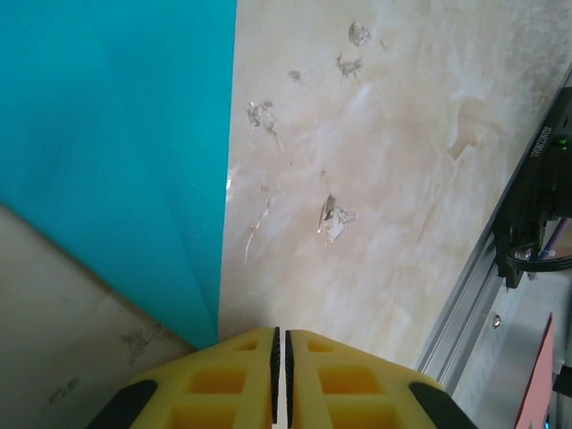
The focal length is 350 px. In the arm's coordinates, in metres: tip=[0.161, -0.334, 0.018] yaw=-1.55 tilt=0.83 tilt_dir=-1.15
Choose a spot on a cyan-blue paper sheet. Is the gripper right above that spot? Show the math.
Cyan-blue paper sheet: at (116, 88)
Spot straight below the gripper: (269, 338)
Gap right in the picture ≈ -0.038 m
Gap up in the picture ≈ 0.061 m
Picture right, in the arm's axes = (cos(yaw), sin(yaw)) = (cos(-1.55), sin(-1.55)) = (0.021, -1.000)
Picture up, in the arm's axes = (-sin(yaw), cos(yaw)) = (1.000, 0.021)
Move = gap right × picture right + gap up × picture up = -0.038 × (0.021, -1.000) + 0.061 × (1.000, 0.021) = (0.060, 0.039) m
New position = tip + move = (0.161, -0.334) + (0.060, 0.039) = (0.221, -0.295) m
Distance to move = √(0.060² + 0.039²) = 0.072 m
Lined up (within 0.02 m)? 0.072 ≥ 0.02, so no
